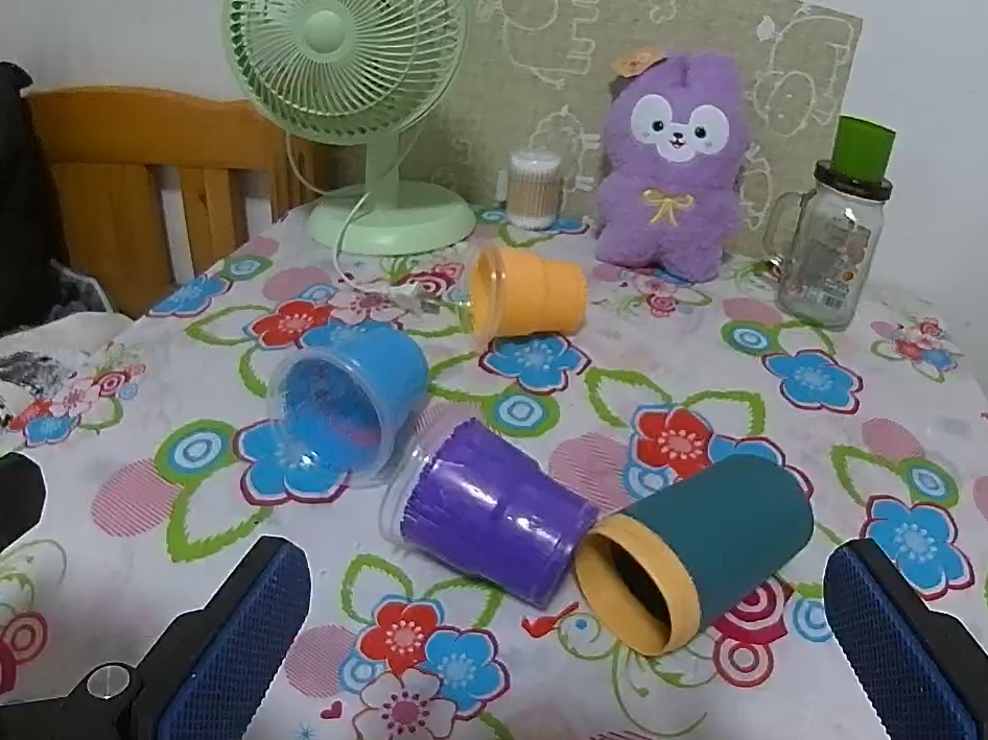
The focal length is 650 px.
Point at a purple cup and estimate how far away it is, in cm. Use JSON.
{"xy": [468, 499], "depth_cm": 26.5}
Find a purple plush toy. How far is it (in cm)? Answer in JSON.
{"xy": [677, 137], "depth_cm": 55.8}
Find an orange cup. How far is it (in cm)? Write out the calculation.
Position in the image: (520, 292)
Endpoints: (524, 251), (531, 333)
Size in pixels = sqrt((531 - 524)**2 + (333 - 251)**2) = 82 px
Real size ~ 5.8 cm
Distance = focal length * real size / size in pixels = 650 * 5.8 / 82 = 46.0 cm
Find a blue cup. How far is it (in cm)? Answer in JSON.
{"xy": [352, 429], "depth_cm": 36.8}
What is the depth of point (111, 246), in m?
0.813
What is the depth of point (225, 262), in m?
0.541
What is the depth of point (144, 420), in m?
0.351
